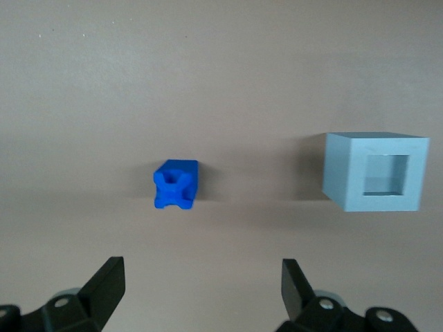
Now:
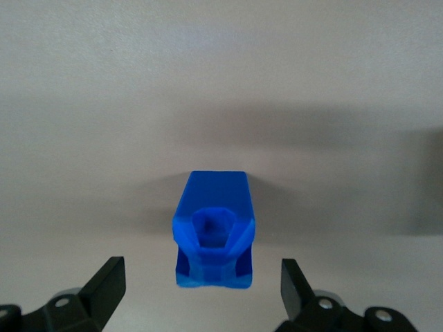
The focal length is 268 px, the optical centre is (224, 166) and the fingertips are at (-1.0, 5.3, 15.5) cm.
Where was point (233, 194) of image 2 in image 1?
[186, 167]
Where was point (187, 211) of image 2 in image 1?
[160, 170]
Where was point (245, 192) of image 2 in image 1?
[195, 168]
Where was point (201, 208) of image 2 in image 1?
[168, 169]
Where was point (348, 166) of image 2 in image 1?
[255, 155]
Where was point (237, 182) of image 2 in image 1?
[192, 164]
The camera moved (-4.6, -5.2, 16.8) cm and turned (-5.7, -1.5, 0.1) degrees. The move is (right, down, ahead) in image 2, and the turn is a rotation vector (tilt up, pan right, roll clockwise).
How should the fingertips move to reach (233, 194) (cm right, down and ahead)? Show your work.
Same point in image 1: (186, 167)
Lens distortion: small
Corrected for the turn = (186, 167) rotated by (5.7, 1.5, -0.1) degrees = (193, 140)
Parallax in y = 140 - 194 = -54 px
Pixels from centre = 140 - 166 = -26 px
Depth = (focal length * move down - pixels from centre * move ahead) / parallax = (268 * (-5.2) - (-26) * 16.8) / (-54) = (-1393.6 - (-436.8)) / (-54) = -956.8 / (-54) = 17.7 cm
Right of the camera = (x - centre x) * depth / focal length = (233 - 224) * 17.7 / 268 = 0.6 cm
Down from the camera = (y - centre y) * depth / focal length = (194 - 166) * 17.7 / 268 = 1.8 cm
From the fingertips = (right, down, depth) - fingertips = (0.6, 1.8, 17.7) - (-1.0, 5.3, 15.5) = (1.6, -3.5, 2.2) cm
Would closing now pinch that exact spot? no
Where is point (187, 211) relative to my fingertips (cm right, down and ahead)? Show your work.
Same point in image 1: (160, 170)
Lens distortion: small
Corrected for the turn = (160, 170) rotated by (5.7, 1.5, -0.1) degrees = (167, 143)
Parallax in y = 143 - 211 = -68 px
Pixels from centre = 143 - 166 = -23 px
Depth = (focal length * move down - pixels from centre * move ahead) / parallax = (268 * (-5.2) - (-23) * 16.8) / (-68) = (-1393.6 - (-386.4)) / (-68) = -1007.2 / (-68) = 14.8 cm
Right of the camera = (x - centre x) * depth / focal length = (187 - 224) * 14.8 / 268 = -2.0 cm
Down from the camera = (y - centre y) * depth / focal length = (211 - 166) * 14.8 / 268 = 2.5 cm
From the fingertips = (right, down, depth) - fingertips = (-2.0, 2.5, 14.8) - (-1.0, 5.3, 15.5) = (-1.0, -2.8, -0.7) cm
Would closing now pinch that exact spot? no
